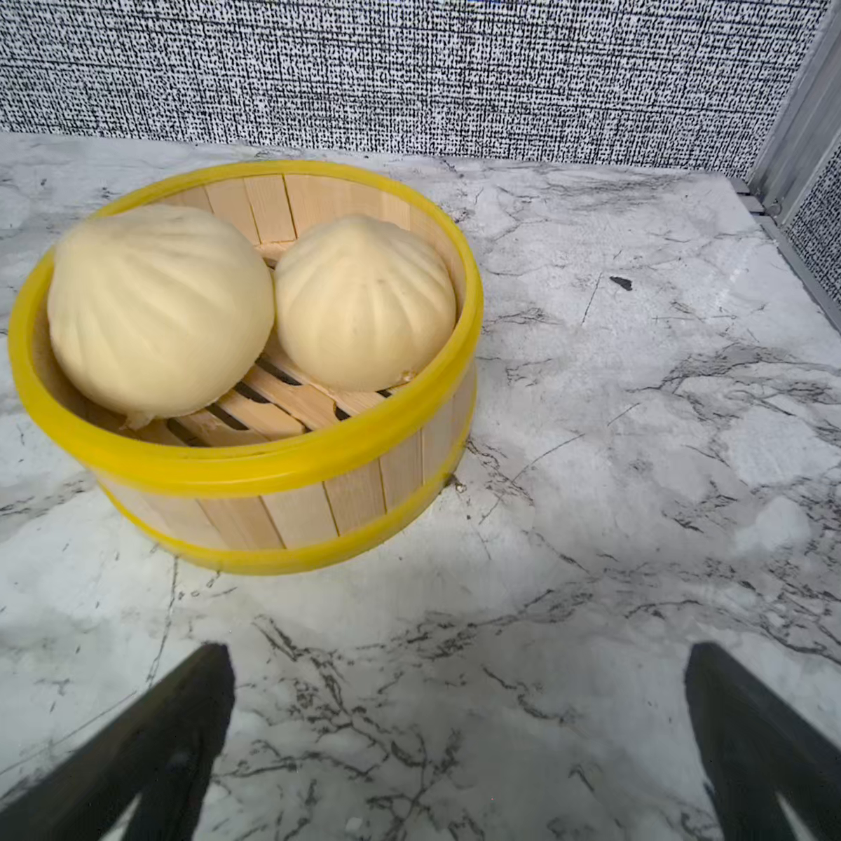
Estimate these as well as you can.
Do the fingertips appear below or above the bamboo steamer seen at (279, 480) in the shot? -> Below
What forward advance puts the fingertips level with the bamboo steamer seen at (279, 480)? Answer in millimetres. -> 49 millimetres
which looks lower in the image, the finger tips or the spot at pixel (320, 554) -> The finger tips
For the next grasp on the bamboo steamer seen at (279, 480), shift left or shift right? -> Left
